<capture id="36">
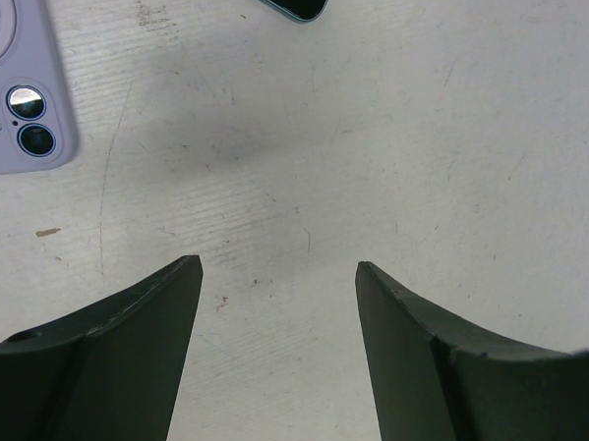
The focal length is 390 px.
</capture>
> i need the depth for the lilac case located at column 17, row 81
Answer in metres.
0.178
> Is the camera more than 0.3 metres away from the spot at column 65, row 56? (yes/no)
no
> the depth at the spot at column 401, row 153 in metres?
0.266
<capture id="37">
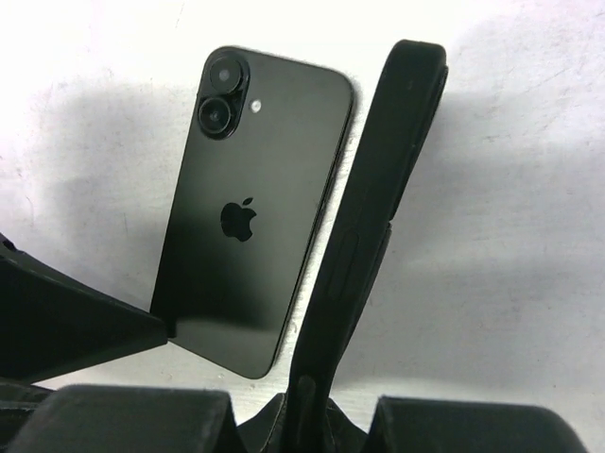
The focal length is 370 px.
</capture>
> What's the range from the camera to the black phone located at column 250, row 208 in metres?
0.161
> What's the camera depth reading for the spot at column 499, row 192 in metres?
0.139
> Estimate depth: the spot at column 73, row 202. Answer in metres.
0.202
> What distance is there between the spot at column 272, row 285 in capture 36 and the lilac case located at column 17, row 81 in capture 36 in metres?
0.184
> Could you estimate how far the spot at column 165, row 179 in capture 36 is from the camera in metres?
0.224
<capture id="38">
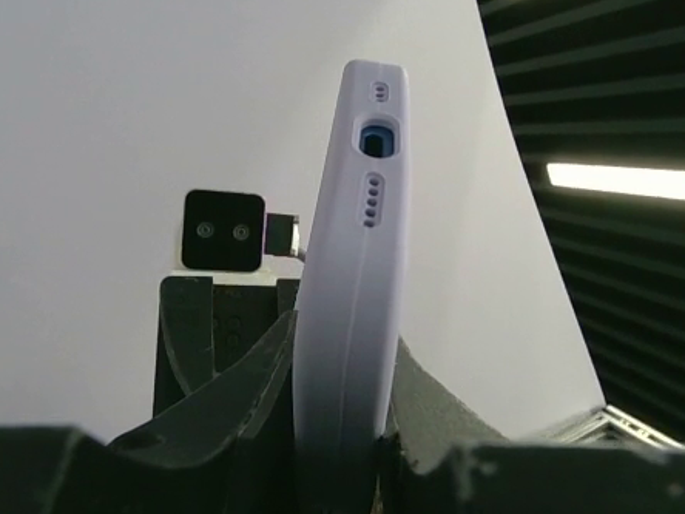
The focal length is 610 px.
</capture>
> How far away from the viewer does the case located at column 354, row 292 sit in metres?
0.087
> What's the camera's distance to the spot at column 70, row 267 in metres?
0.757
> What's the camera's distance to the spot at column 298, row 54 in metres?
0.810
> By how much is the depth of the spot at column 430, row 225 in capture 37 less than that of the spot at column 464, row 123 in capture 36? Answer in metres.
0.122
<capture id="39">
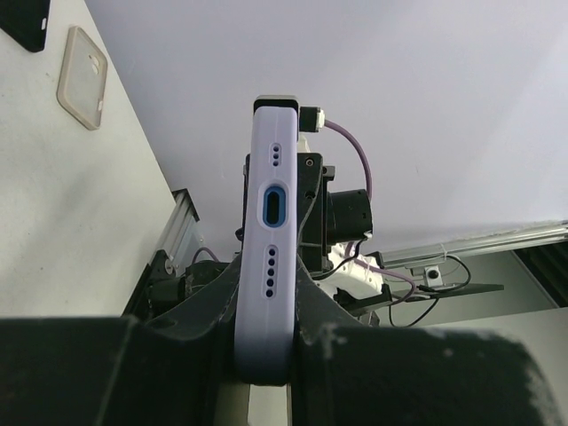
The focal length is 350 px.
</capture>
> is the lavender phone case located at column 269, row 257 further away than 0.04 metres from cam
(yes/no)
yes
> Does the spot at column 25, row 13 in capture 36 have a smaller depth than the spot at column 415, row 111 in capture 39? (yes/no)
yes
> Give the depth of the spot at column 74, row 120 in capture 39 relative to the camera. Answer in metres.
0.492
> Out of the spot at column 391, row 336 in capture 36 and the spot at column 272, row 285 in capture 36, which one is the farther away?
spot at column 272, row 285 in capture 36
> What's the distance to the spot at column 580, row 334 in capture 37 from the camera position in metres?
0.153
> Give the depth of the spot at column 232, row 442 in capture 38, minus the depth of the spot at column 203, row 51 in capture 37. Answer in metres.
-0.077
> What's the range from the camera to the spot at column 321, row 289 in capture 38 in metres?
0.088
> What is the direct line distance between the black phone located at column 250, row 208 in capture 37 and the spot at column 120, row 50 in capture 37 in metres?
0.087
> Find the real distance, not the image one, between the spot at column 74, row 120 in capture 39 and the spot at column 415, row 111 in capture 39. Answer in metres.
0.636
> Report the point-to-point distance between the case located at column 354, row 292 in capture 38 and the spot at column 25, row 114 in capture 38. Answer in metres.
0.751
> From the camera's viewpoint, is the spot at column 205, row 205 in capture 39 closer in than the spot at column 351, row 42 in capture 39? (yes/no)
no
